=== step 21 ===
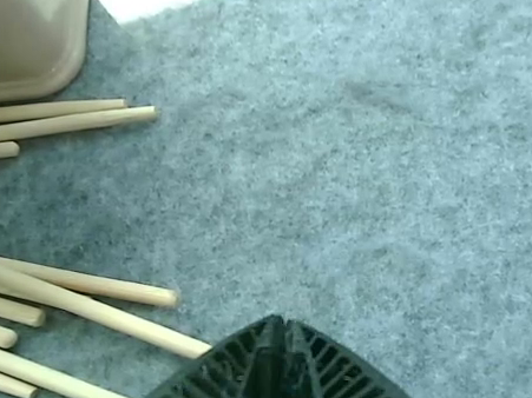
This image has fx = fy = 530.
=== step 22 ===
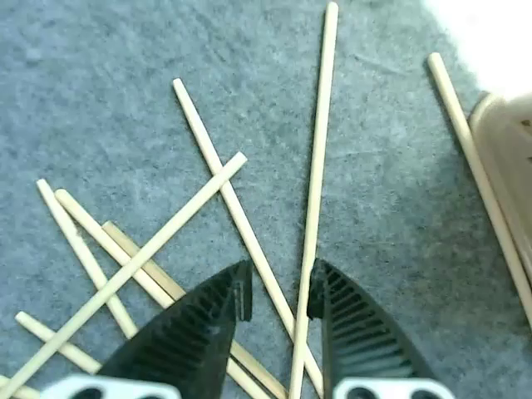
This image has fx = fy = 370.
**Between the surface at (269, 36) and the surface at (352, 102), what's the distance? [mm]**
About 49 millimeters apart.

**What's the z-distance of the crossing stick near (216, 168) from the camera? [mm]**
Roughly 171 millimeters.

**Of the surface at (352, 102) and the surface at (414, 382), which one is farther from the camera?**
The surface at (352, 102) is the more distant one.

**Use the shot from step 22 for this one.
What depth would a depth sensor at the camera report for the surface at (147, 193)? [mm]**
Approximately 175 millimeters.

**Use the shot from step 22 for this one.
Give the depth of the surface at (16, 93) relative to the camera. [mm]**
It's roughly 168 millimeters from the lens.

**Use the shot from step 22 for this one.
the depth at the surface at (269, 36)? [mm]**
That's 173 millimeters.

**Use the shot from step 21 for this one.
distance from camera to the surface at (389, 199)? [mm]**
174 millimeters from the camera.

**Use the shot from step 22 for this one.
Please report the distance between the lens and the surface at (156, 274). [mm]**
175 millimeters.

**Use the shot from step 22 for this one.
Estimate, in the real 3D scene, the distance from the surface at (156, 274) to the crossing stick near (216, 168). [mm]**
Around 57 millimeters.

